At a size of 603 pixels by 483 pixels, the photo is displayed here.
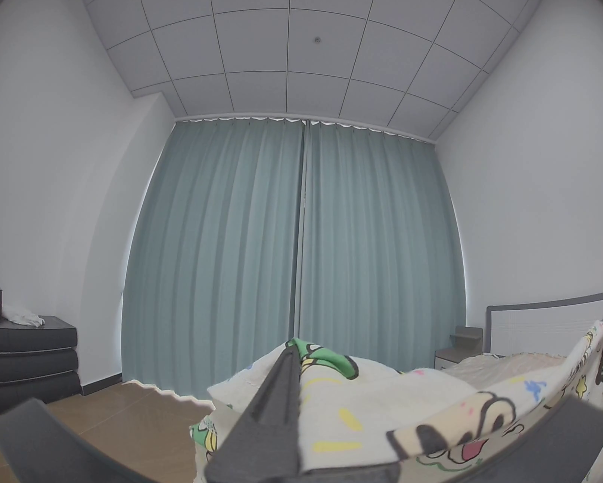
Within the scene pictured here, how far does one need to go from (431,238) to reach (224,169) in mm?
2157

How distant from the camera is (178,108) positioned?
5.840ft

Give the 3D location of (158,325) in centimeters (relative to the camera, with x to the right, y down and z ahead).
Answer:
(-121.2, 70.1, 132.1)

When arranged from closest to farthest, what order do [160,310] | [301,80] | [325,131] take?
[160,310]
[301,80]
[325,131]

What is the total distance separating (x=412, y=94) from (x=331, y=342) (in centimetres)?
248.3

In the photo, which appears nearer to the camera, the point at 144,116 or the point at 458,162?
the point at 144,116

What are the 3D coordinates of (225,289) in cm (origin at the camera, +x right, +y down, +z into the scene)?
(-59.9, 37.4, 143.9)

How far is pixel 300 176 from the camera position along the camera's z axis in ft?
5.856

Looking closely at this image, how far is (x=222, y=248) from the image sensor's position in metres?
1.531

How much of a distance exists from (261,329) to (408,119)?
8.725 ft

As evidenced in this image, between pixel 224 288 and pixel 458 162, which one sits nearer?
pixel 224 288

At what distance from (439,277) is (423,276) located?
0.238 m

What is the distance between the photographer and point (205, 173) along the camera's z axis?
1.729m

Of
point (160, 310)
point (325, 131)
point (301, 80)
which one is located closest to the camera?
point (160, 310)

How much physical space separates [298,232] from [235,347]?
1.054 meters

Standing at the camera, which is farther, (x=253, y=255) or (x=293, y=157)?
(x=293, y=157)

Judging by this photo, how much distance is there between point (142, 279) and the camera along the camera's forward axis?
4.596 feet

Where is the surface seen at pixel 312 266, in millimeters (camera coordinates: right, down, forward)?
(89, 198, 1529)

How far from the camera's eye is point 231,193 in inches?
66.06

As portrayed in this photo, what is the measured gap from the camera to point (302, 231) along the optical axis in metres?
1.613

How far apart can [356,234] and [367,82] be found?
1.508 meters

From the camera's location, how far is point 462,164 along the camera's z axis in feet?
5.468

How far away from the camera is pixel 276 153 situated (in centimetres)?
183.8
